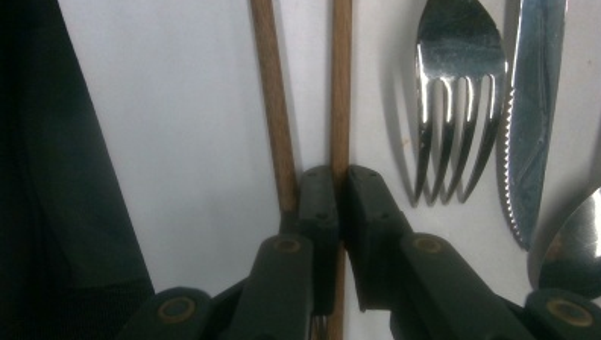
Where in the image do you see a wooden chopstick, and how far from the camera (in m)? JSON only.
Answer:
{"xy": [340, 78], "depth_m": 0.099}

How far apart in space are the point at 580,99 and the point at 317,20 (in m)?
0.087

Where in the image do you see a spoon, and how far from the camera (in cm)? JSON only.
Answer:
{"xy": [594, 243], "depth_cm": 10.8}

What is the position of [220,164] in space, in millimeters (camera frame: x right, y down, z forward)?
(-25, -2, 106)

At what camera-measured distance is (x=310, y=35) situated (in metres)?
0.097

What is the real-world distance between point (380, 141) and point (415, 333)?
0.192ft

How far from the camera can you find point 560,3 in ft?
0.310

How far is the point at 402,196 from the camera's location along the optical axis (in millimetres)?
109

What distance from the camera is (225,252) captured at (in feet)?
0.369

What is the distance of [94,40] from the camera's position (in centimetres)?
9.7

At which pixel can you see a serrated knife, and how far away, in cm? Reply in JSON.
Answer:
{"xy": [538, 100], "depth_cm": 9.8}

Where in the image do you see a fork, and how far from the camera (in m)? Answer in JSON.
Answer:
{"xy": [457, 84], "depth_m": 0.086}

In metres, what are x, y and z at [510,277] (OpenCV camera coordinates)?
(0.075, 0.038, 0.116)

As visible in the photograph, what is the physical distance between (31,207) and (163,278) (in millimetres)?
74

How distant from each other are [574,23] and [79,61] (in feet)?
0.491

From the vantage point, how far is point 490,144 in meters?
0.094

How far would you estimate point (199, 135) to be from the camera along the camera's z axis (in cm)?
10.4

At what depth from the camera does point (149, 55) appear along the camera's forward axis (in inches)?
3.87
